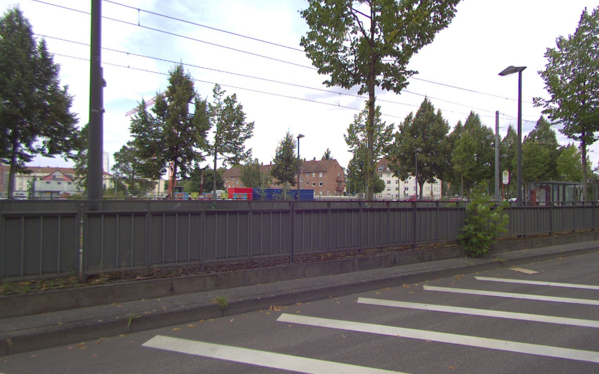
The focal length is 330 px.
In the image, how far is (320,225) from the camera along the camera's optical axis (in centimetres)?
565

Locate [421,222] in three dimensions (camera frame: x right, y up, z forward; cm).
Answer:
(253, -70, 696)

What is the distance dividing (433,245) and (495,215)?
1554 millimetres

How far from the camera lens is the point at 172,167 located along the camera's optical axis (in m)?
27.0

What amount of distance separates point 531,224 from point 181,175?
977 inches

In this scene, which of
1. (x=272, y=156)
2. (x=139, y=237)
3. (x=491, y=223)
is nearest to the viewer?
(x=139, y=237)

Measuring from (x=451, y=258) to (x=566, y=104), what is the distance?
9061mm

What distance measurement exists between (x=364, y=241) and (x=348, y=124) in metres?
16.7

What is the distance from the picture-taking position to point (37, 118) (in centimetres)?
2425

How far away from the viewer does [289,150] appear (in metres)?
31.7

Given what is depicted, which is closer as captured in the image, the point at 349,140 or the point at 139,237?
the point at 139,237

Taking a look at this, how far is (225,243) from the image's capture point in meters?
4.76

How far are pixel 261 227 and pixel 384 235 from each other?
2567 millimetres

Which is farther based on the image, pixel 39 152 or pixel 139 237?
pixel 39 152

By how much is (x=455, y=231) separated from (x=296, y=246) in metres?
4.09

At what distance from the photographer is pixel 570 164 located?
36549 millimetres

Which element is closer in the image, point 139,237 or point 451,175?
point 139,237

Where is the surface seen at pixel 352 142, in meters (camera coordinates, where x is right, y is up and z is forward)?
(3.38, 2.74, 21.44)

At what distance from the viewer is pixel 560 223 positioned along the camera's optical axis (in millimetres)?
10097

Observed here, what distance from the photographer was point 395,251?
21.1 ft

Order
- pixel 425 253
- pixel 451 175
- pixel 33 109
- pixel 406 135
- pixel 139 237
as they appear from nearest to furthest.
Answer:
pixel 139 237
pixel 425 253
pixel 33 109
pixel 406 135
pixel 451 175

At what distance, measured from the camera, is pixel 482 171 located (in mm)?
44502

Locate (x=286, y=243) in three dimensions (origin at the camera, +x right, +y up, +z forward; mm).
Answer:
(-200, -865, 5307)
